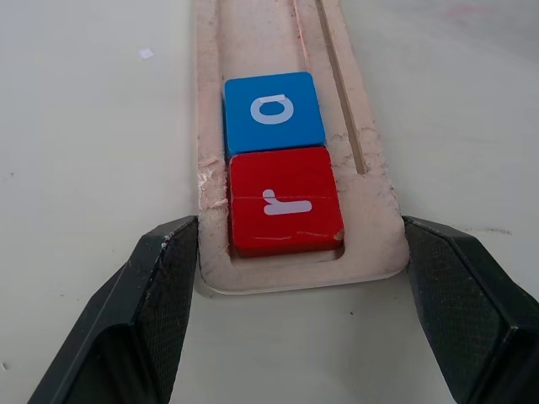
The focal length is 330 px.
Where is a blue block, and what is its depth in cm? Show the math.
Pixel: (272, 111)
Edge pixels: (224, 118), (318, 107)
Size in the image = sqrt((318 - 224)^2 + (118 - 107)^2) = 95 px
Physical size ≈ 3.1 cm
Distance from the camera = focal length * physical size / size in the image = 330 * 3.1 / 95 = 10.8 cm
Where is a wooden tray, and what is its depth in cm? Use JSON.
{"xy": [248, 38], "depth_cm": 13.5}
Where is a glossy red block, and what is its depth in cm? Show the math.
Pixel: (283, 191)
Edge pixels: (231, 206), (337, 197)
Size in the image = sqrt((337 - 231)^2 + (206 - 197)^2) = 106 px
Physical size ≈ 3.0 cm
Distance from the camera = focal length * physical size / size in the image = 330 * 3.0 / 106 = 9.3 cm
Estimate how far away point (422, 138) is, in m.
0.115
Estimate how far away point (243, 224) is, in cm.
9.2
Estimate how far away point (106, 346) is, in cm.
5.7
